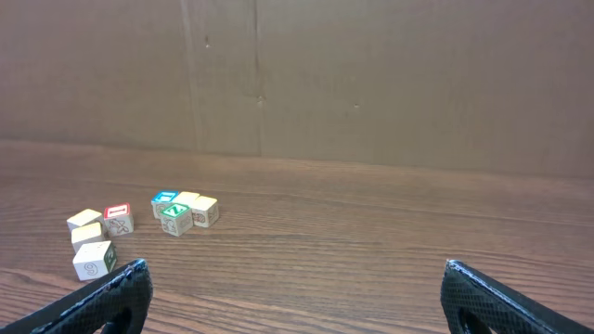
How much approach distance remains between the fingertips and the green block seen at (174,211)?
In the pointing direction, the distance still to close between the jaws and the green block seen at (174,211) is 26.7 centimeters.
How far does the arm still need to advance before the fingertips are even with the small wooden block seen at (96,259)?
The forward distance from the fingertips along the tool axis to the small wooden block seen at (96,259) is 17.9 centimeters.
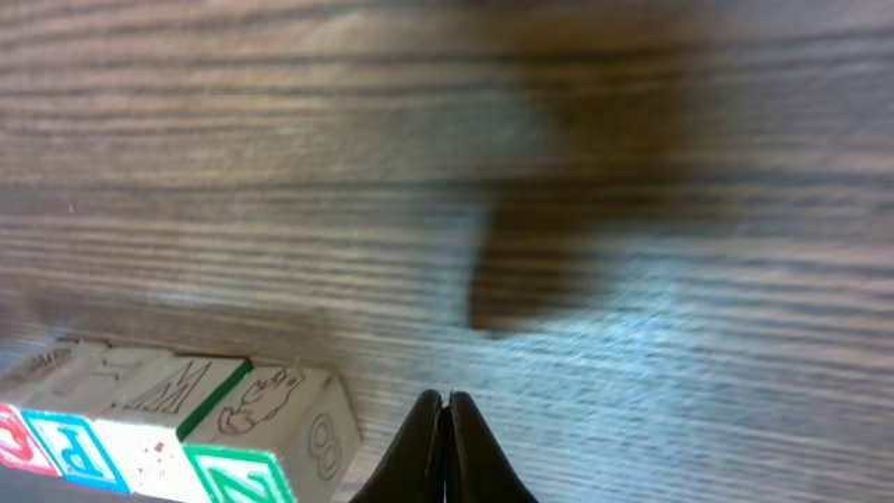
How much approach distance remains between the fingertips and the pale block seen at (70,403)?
In the pointing direction, the distance still to close between the jaws and the pale block seen at (70,403) is 2.7 centimeters.
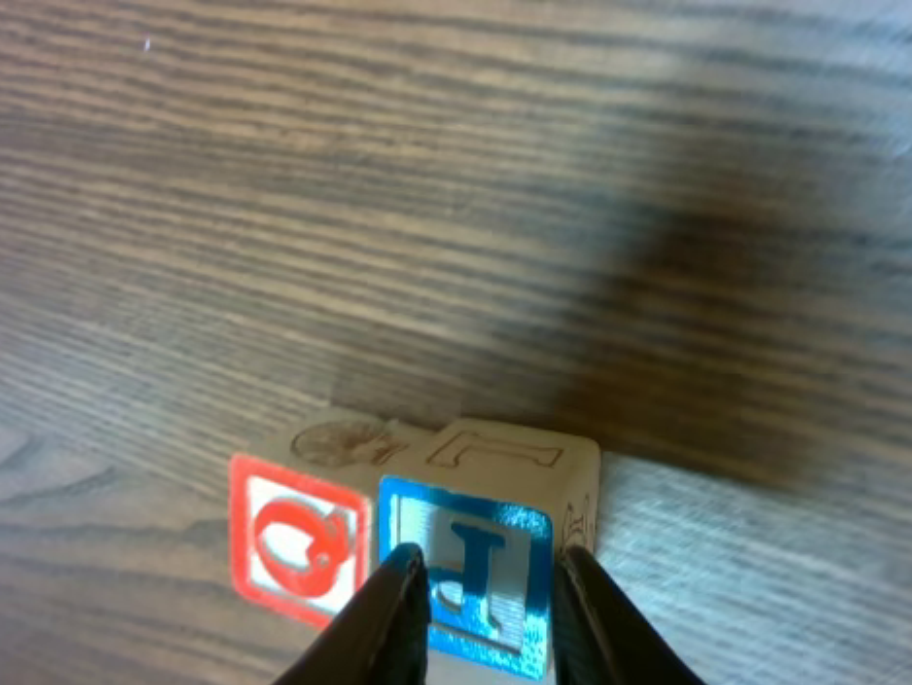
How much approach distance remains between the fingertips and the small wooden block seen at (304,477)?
In the pointing direction, the distance still to close between the jaws and the small wooden block seen at (304,477) is 1.6 centimeters.
